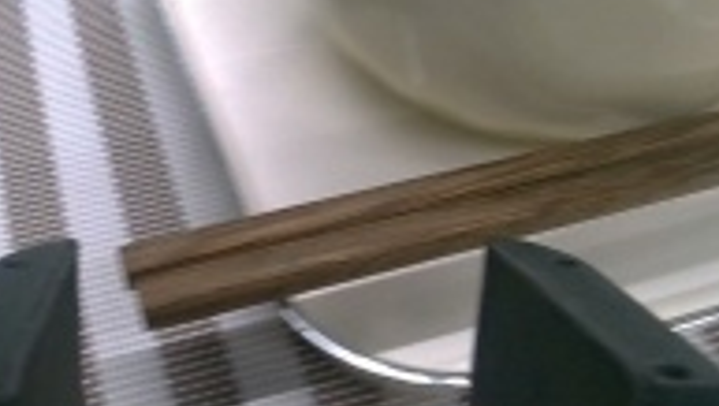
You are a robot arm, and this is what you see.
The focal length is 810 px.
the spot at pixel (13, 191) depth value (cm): 16
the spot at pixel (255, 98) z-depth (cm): 18
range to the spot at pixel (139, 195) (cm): 16
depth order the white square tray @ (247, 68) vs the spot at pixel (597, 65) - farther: white square tray @ (247, 68)
